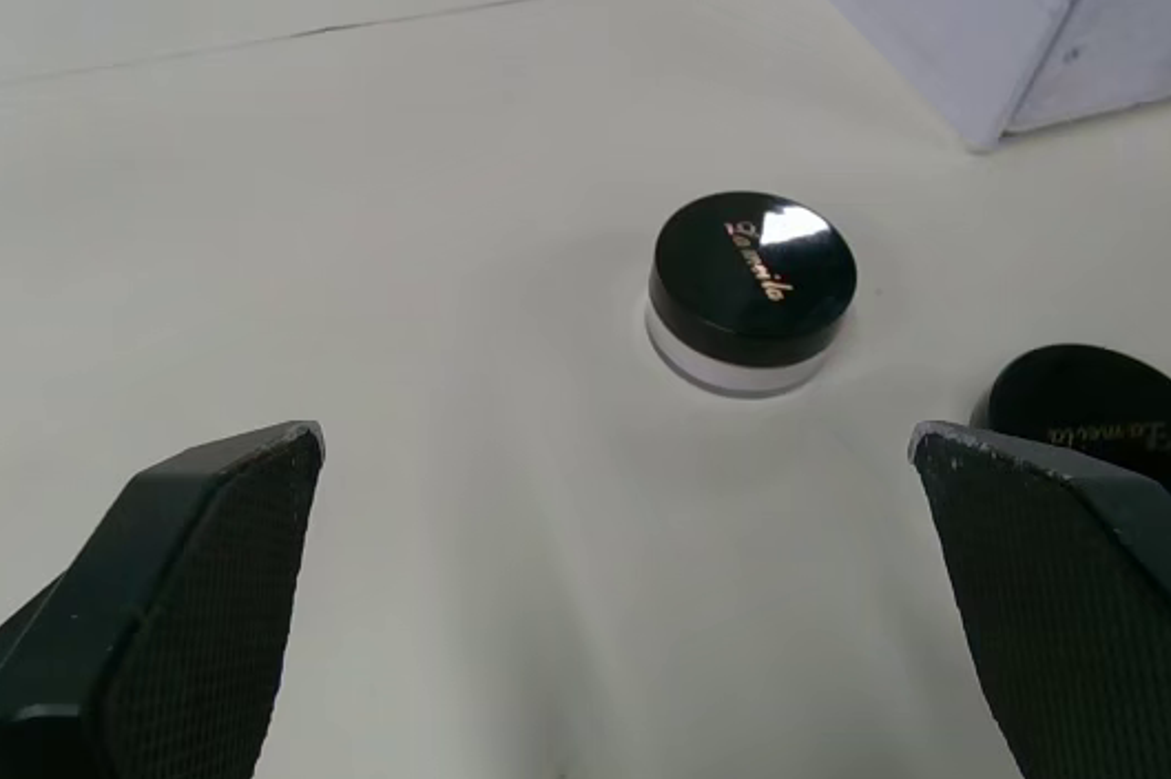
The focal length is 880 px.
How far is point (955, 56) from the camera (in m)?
0.284
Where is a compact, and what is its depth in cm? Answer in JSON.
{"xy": [751, 273], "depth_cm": 22.1}
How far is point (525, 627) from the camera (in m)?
0.192
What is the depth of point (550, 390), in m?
0.230
